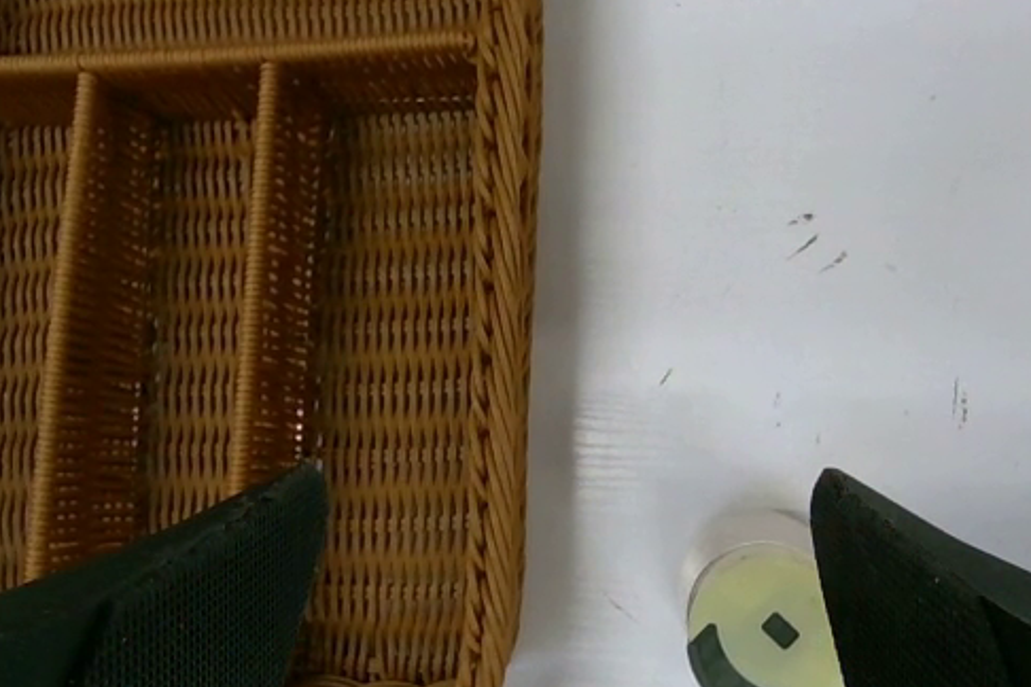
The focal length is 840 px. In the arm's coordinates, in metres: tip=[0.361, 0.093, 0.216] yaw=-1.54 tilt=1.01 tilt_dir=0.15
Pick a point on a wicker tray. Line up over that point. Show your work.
Wicker tray: at (223, 113)
Spot straight below the gripper: (672, 484)
Error right in the image ≈ -0.201 m
Error up in the image ≈ 0.166 m
Image right, in the arm's axes = (cos(yaw), sin(yaw)) = (cos(-1.54), sin(-1.54)) = (0.031, -1.000)
Image up, in the arm's axes = (-sin(yaw), cos(yaw)) = (1.000, 0.031)
Move = error right × image right + error up × image up = -0.201 × (0.031, -1.000) + 0.166 × (1.000, 0.031) = (0.160, 0.206) m
New position = tip + move = (0.361, 0.093) + (0.160, 0.206) = (0.521, 0.299) m
Length of the move = √(0.160² + 0.206²) = 0.261 m
Already lined up (within 0.02 m)? 0.261 ≥ 0.02, so no
